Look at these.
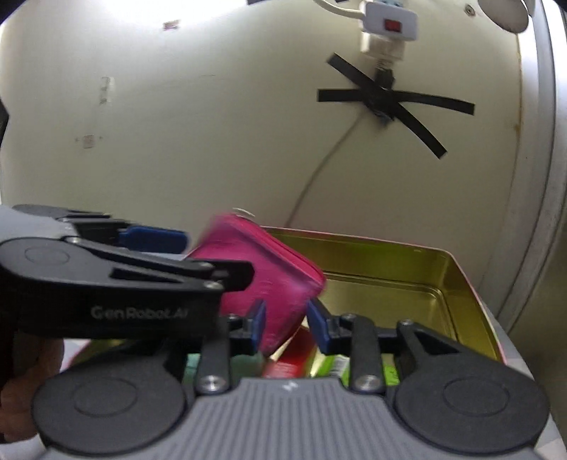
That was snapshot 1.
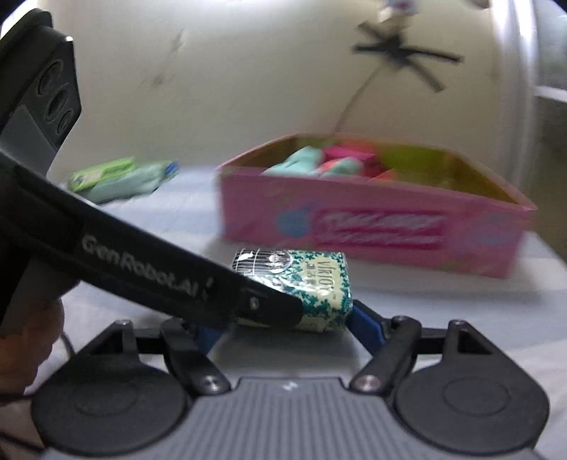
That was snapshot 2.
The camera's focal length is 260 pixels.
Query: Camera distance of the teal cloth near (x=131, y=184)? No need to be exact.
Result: Approx. 36 cm.
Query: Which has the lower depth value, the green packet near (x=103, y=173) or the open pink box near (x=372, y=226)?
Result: The open pink box.
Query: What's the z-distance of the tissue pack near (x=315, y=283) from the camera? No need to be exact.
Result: Approx. 13 cm.
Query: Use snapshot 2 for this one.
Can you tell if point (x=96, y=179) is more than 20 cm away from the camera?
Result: Yes.
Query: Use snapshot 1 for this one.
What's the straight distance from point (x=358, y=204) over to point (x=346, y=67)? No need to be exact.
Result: Approx. 19 cm.
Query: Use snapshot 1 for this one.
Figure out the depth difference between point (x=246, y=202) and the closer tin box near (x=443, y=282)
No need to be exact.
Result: Approx. 10 cm.
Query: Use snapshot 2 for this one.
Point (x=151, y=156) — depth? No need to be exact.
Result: Approx. 52 cm.
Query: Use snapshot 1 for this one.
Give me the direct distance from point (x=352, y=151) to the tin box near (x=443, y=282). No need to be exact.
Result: Approx. 21 cm.
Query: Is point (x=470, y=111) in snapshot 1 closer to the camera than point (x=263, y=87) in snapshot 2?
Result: Yes.
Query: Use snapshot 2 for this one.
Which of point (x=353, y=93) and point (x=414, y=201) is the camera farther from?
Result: Point (x=353, y=93).
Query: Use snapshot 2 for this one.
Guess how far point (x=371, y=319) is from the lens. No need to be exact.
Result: Approx. 11 cm.
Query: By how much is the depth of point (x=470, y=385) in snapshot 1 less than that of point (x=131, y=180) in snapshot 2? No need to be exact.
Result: 31 cm.
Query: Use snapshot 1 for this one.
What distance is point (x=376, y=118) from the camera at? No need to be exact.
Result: Approx. 30 cm.
